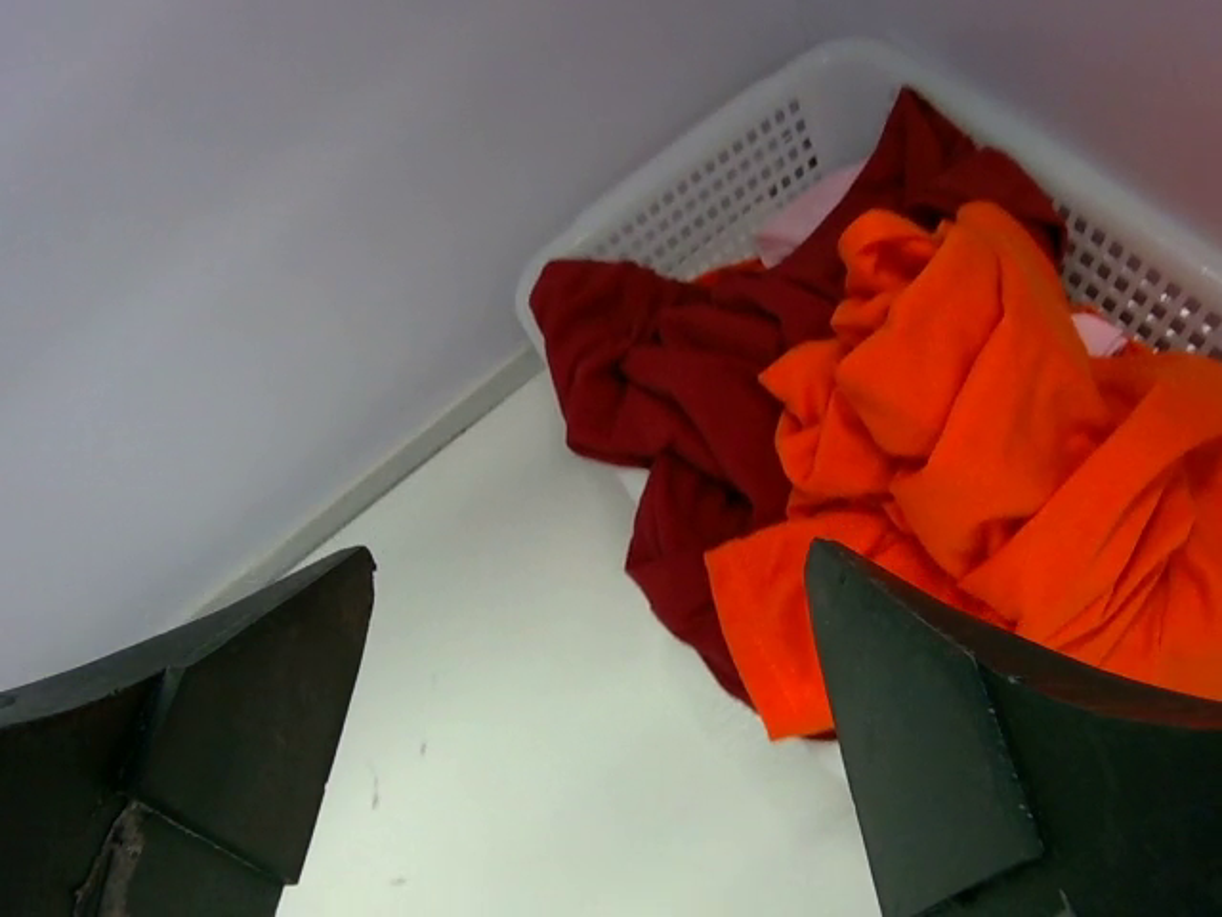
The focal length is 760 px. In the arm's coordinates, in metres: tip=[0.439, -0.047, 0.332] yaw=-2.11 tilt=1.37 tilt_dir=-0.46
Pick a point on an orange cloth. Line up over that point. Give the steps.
Orange cloth: at (1033, 478)
Spot straight below the gripper: (772, 698)
Gap right in the picture ≈ 0.101 m
Gap up in the picture ≈ 0.058 m
Picture right, in the arm's axes = (cos(yaw), sin(yaw)) = (cos(-2.11), sin(-2.11)) = (-0.513, -0.858)
Picture up, in the arm's axes = (-sin(yaw), cos(yaw)) = (0.858, -0.513)
Move = gap right * picture right + gap up * picture up = 0.101 * (-0.513, -0.858) + 0.058 * (0.858, -0.513) = (-0.002, -0.116) m
Target = tip + move = (0.439, -0.047) + (-0.002, -0.116) = (0.437, -0.163) m
Distance to move = sqrt((-0.002)^2 + (-0.116)^2) = 0.116 m
Lined up before moving (within 0.02 m)? 0.116 >= 0.02, so no
